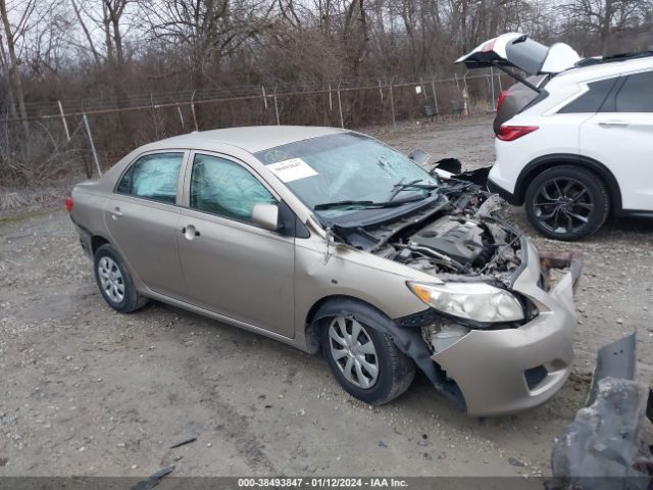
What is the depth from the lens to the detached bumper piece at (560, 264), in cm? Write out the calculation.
Opposite edges: (539, 264), (582, 264)
Actual size across the view ≈ 29.1 cm
Size in the image = 582 - 539 = 43 px
Focal length ≈ 550 px
Depth = focal length · actual size / size in the image = 550 · 29.1 / 43 = 372.2 cm
